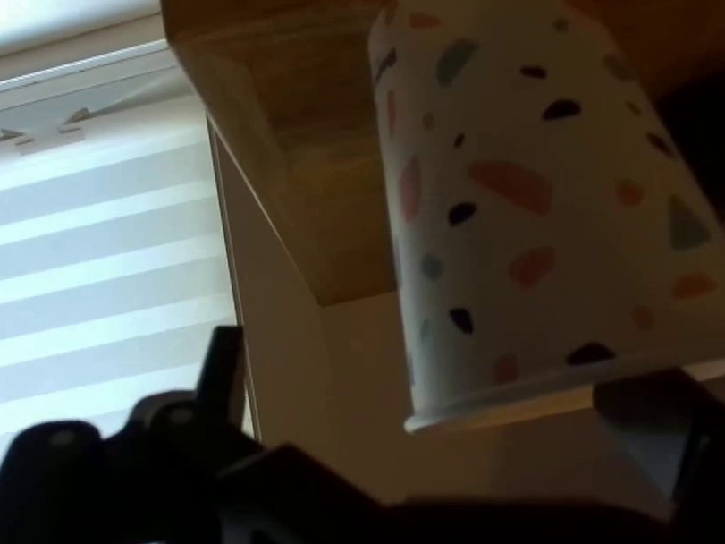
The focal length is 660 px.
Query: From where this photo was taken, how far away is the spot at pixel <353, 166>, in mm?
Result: 277
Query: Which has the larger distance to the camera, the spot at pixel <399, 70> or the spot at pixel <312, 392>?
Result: spot at pixel <312, 392>
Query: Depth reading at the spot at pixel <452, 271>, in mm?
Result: 143
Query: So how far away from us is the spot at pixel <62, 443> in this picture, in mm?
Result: 100
